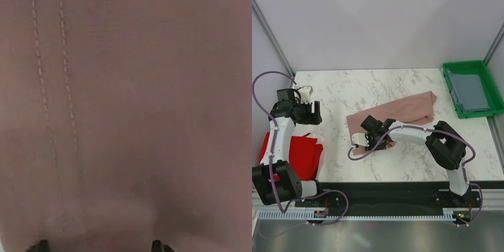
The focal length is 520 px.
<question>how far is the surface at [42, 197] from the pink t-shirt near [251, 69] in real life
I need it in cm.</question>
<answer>Approximately 6.4 cm</answer>
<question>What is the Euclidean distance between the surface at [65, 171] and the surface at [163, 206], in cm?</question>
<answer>Approximately 3.1 cm</answer>
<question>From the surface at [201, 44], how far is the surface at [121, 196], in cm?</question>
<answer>Approximately 4.5 cm</answer>
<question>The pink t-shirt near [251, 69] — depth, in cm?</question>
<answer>Approximately 13.4 cm</answer>
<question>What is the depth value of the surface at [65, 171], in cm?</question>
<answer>Approximately 13.5 cm</answer>
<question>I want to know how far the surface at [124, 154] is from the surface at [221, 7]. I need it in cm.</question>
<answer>Approximately 4.3 cm</answer>
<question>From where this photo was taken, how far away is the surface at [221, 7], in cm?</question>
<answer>Approximately 12.6 cm</answer>
